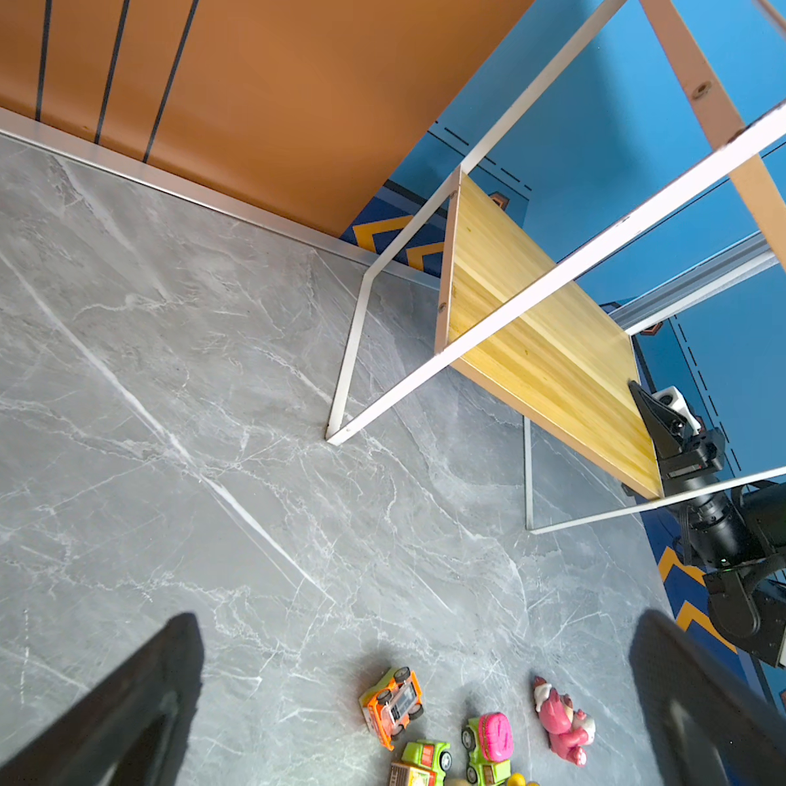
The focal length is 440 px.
1. How far away from the fingertips is the orange car at (391, 705)?
0.274 m
2. By how much should the gripper move forward to bring its tips level with the pink bear at (570, 727)?
0.176 m
3. How far laterally do the gripper fingers have to travel to be aligned with the pink bear at (570, 727)?
right by 0.146 m
